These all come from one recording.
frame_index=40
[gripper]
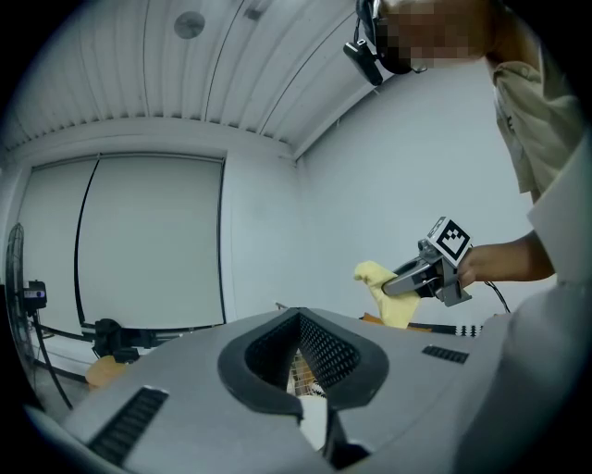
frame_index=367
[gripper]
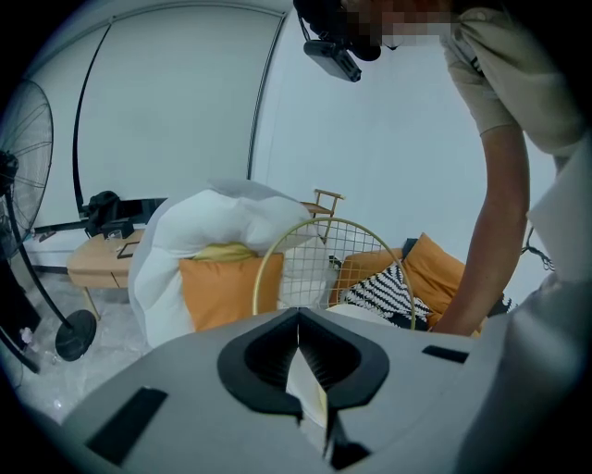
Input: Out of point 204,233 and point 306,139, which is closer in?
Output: point 204,233
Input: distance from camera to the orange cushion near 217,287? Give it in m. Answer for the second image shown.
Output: 0.39
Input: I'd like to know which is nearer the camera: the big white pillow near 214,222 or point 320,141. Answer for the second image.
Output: big white pillow near 214,222
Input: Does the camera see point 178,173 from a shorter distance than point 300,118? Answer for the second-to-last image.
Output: yes
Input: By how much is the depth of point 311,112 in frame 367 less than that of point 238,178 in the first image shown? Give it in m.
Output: 0.62
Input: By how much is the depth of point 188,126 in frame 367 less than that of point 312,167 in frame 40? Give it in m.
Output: 1.19
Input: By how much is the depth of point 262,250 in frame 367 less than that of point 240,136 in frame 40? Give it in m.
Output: 1.04
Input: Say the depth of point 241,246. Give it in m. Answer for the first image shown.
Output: 1.40
